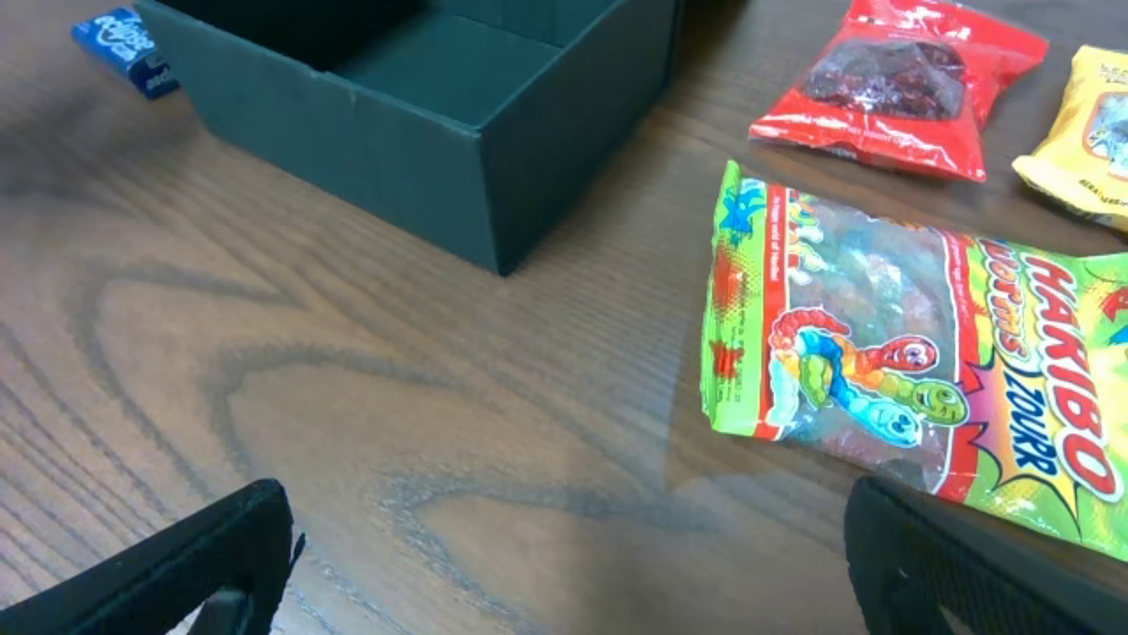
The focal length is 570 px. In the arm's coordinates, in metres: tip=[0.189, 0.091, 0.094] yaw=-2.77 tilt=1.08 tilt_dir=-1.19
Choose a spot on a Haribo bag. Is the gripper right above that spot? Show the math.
Haribo bag: pixel (917, 360)
Where the gripper would land: (567, 629)
Error right in the image ≈ 0.131 m
Error up in the image ≈ 0.084 m
Image right, in the arm's axes = (cos(yaw), sin(yaw)) = (cos(-2.77), sin(-2.77)) = (-0.932, -0.363)
Image up, in the arm's axes = (-sin(yaw), cos(yaw)) = (0.363, -0.932)
Move = error right * image right + error up * image up = 0.131 * (-0.932, -0.363) + 0.084 * (0.363, -0.932) = (-0.092, -0.126) m
Target = tip + move = (0.189, 0.091) + (-0.092, -0.126) = (0.097, -0.035) m
Length of the move = sqrt((-0.092)^2 + (-0.126)^2) = 0.156 m
Lined up (within 0.02 m)? 0.156 >= 0.02, so no
